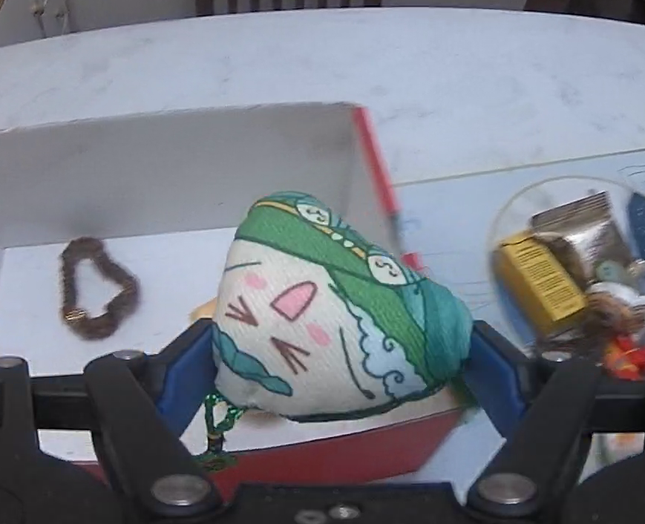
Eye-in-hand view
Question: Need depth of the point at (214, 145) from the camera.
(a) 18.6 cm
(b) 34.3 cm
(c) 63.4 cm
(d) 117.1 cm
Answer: (b) 34.3 cm

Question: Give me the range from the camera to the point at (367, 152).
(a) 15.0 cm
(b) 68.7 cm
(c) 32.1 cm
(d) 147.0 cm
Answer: (c) 32.1 cm

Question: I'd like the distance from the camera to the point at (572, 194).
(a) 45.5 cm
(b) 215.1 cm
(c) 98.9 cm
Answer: (a) 45.5 cm

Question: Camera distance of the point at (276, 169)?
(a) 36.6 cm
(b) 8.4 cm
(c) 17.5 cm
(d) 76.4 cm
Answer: (a) 36.6 cm

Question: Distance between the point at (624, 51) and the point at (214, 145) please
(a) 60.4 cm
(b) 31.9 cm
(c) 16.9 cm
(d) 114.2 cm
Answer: (a) 60.4 cm

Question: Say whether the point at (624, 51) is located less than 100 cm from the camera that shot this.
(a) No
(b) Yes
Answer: (b) Yes

